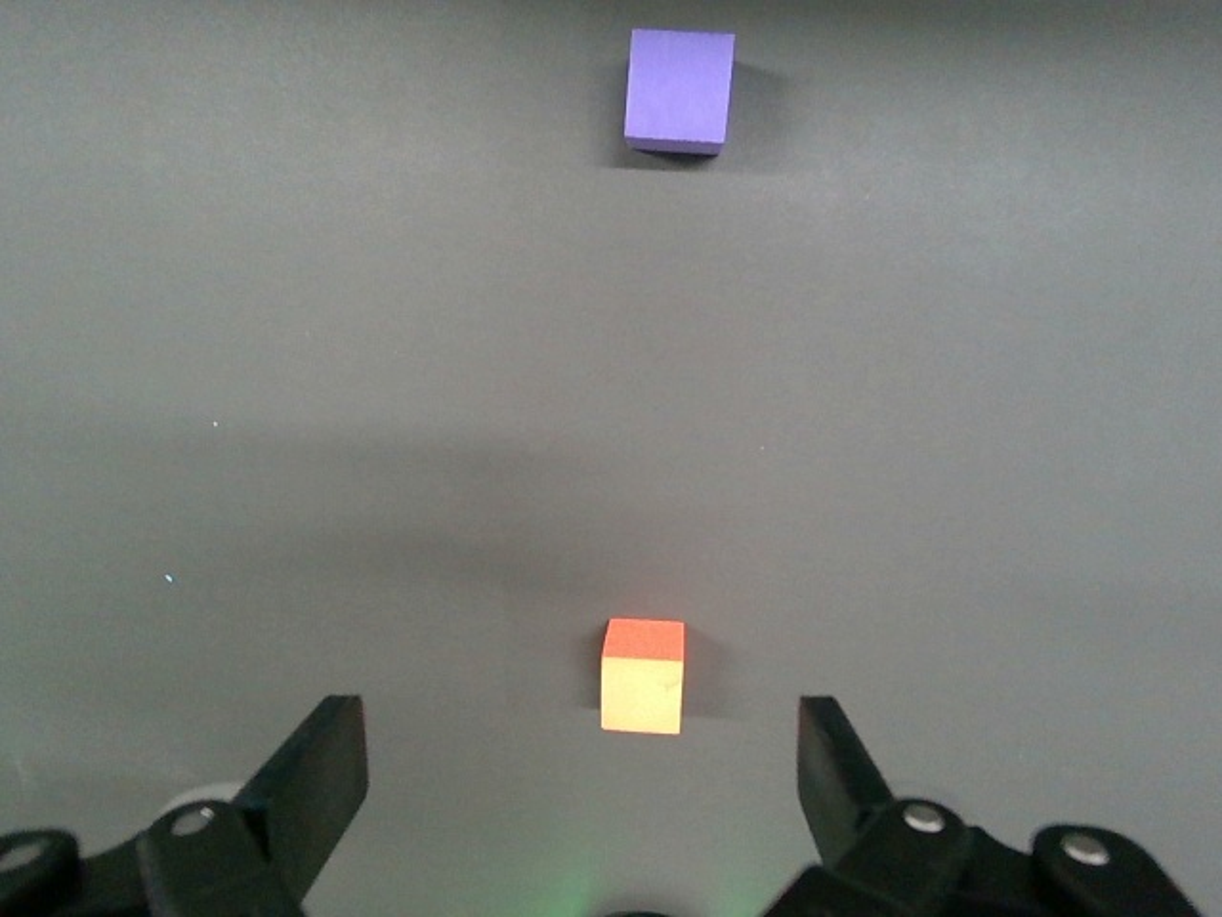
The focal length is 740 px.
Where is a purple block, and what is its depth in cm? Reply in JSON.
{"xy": [676, 113], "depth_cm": 43.6}
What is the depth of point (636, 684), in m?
0.542
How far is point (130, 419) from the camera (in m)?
0.590
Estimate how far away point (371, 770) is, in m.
0.659
